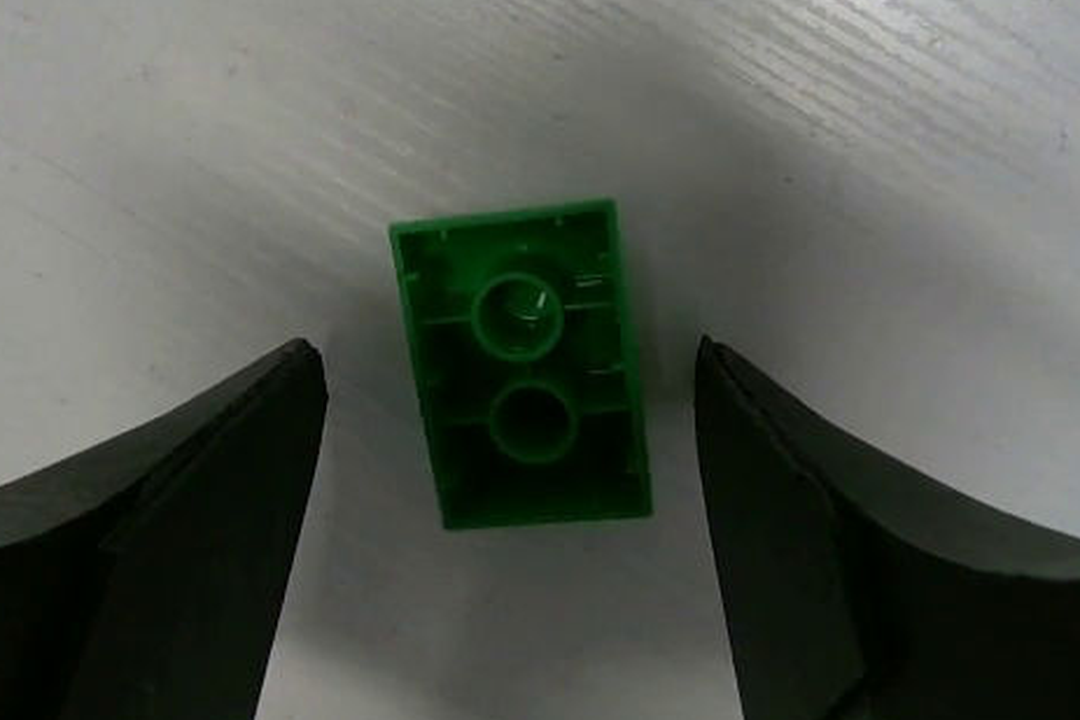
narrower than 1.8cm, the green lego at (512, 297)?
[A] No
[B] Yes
[A] No
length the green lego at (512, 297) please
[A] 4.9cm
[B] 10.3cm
[A] 4.9cm
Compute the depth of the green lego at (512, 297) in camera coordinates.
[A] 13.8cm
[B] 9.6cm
[A] 13.8cm
